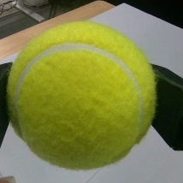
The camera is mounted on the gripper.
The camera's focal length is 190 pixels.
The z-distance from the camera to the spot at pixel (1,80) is 0.09 meters.
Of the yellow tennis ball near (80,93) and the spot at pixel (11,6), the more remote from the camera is the spot at pixel (11,6).
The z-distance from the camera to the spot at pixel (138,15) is 0.60 meters.
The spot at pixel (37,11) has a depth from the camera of 2.00 meters.
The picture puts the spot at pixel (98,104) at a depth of 0.07 meters.
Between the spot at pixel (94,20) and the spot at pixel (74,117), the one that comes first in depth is the spot at pixel (74,117).
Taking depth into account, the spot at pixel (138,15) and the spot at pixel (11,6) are 1.93 meters apart.
